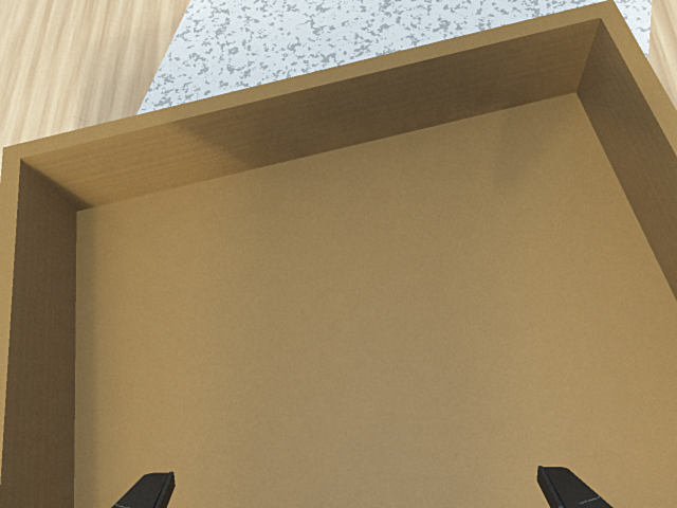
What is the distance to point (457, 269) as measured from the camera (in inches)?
9.14

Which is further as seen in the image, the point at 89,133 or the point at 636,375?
the point at 89,133

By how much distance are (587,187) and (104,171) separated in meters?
0.20

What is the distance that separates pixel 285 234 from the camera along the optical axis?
24.9 cm

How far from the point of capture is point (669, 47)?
0.879 ft

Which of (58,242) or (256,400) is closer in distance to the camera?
(256,400)

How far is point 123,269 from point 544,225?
0.17 m

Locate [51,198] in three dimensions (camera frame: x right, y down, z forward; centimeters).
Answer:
(-11.8, -2.3, 24.8)

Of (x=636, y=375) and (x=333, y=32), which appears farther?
(x=333, y=32)

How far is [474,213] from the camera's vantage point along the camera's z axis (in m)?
0.24

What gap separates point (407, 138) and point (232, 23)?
0.392 ft

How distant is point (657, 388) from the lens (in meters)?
0.20

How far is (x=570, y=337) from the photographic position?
215 millimetres

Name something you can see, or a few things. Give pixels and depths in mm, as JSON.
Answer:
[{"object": "tray", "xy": [354, 285], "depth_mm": 235}]

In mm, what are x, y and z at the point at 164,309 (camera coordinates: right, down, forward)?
(-70, 22, 241)

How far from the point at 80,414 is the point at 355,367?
0.11 meters

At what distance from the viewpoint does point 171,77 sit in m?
0.30

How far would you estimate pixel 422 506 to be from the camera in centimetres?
19.8
